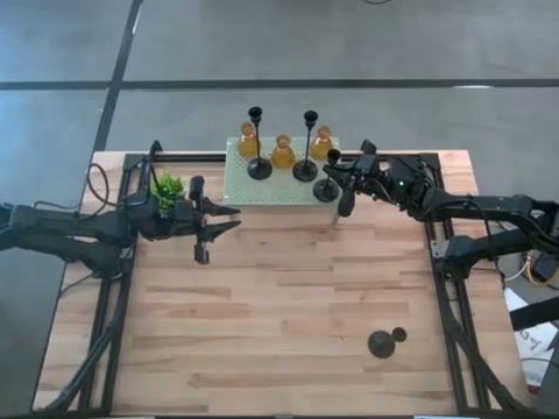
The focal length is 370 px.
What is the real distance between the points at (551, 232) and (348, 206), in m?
0.378
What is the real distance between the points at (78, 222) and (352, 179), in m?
0.600
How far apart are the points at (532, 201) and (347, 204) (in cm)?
34.8
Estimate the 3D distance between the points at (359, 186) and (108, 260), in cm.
62.7
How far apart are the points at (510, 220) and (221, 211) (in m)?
0.569
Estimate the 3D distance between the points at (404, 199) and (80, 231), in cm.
69.1
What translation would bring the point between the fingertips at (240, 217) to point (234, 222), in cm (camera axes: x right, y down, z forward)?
-1.1, 1.2, -1.1
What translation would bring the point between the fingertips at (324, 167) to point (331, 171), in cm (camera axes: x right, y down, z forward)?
1.4, 1.3, -1.9
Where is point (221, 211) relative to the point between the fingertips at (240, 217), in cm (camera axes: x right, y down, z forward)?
-3.9, -1.2, -0.3
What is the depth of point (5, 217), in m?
0.739
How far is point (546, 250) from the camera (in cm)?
70.6
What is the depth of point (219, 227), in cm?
77.6
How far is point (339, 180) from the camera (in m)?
0.901
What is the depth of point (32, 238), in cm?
77.8
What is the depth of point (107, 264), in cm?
89.6
